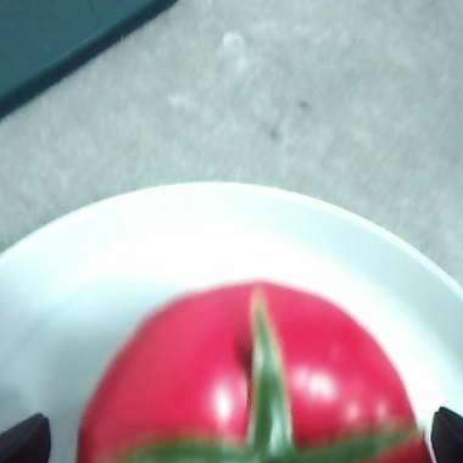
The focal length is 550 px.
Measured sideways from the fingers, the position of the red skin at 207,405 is 0.7 centimeters left.
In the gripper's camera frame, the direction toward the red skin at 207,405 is up.
